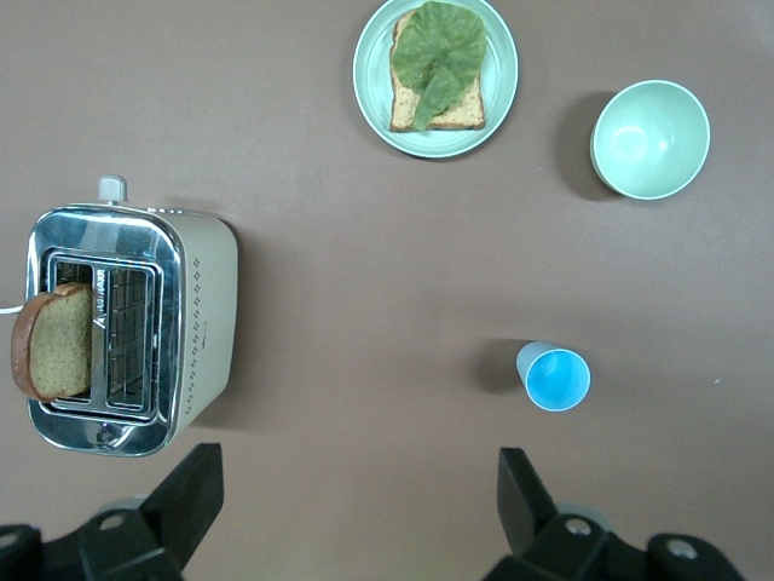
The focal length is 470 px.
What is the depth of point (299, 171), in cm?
60.3
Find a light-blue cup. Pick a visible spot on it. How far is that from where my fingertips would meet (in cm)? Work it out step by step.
Where the fingertips would meet: pixel (361, 473), depth ≈ 16.4 cm
Light-blue cup: pixel (554, 374), depth ≈ 60.9 cm
Ahead = object depth - fingertip depth = 60.9 - 16.4 = 44.5 cm
Right of the fingertips ≈ 22.4 cm
Down from the fingertips ≈ 4.0 cm
Straight-line distance = √(ahead² + right² + down²) = √(44.5² + 22.4² + 4.0²) = 50.0 cm
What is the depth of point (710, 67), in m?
0.580
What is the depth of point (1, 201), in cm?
61.1
